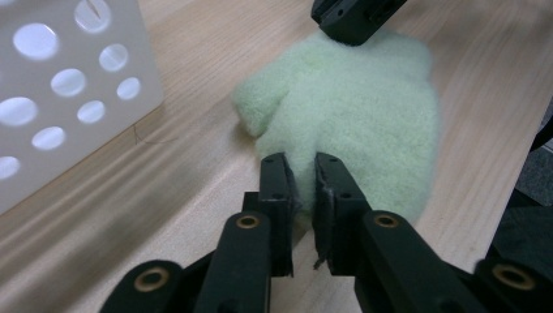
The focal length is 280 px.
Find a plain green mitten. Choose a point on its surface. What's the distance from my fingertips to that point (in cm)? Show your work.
Where the fingertips would meet: at (300, 175), depth ≈ 11.4 cm
Plain green mitten: at (341, 101), depth ≈ 11.6 cm
Forward = object depth − fingertip depth = 11.6 − 11.4 = 0.2 cm
Right of the fingertips ≈ 1.7 cm
Down from the fingertips ≈ -3.0 cm
Straight-line distance = √(forward² + right² + down²) = √(0.2² + 1.7² + (-3.0)²) = 3.5 cm
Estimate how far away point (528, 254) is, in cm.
19.3
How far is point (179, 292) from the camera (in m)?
0.054
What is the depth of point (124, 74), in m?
0.097
